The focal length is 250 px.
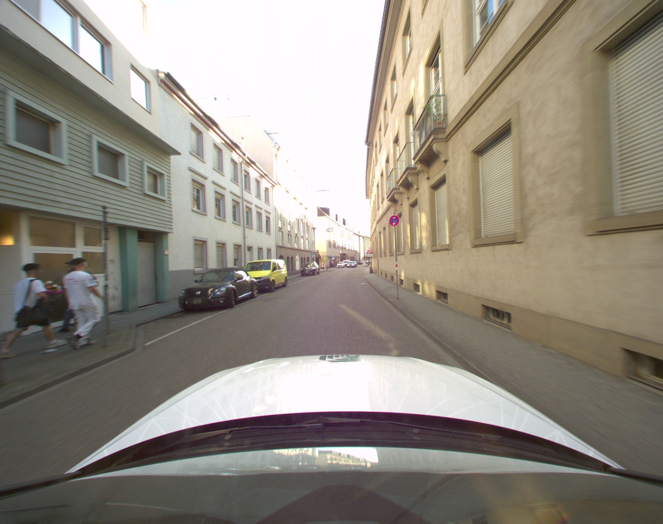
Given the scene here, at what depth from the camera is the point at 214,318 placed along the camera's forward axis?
751 centimetres

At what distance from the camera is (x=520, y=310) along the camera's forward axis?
176 inches

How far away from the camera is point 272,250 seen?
24.9 m

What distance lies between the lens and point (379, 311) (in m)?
7.66

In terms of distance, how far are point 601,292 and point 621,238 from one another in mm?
689

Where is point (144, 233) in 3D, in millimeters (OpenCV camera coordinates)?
(-8058, -1133, 10421)

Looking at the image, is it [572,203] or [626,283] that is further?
[572,203]

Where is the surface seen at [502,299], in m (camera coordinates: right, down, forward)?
(3.34, 0.77, 4.98)

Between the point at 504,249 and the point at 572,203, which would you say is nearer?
the point at 572,203

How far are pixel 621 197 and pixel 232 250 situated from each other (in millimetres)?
17387

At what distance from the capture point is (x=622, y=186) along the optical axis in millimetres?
2937

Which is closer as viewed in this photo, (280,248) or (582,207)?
(582,207)

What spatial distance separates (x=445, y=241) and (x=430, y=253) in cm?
99

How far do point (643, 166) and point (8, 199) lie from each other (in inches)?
427

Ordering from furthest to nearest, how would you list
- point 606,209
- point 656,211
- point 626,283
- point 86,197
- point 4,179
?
point 86,197, point 4,179, point 606,209, point 626,283, point 656,211

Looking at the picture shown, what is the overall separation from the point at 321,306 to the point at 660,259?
7.29 m

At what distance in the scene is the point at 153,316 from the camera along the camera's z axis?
26.9ft

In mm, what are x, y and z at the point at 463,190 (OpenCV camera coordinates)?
(3271, -1772, 6380)

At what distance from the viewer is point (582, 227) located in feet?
10.7

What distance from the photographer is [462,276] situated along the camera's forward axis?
6.61m

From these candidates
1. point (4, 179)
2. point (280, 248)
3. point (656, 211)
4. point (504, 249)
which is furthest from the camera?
point (280, 248)

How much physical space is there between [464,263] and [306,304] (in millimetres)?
5433

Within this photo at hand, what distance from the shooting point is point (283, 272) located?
652 inches
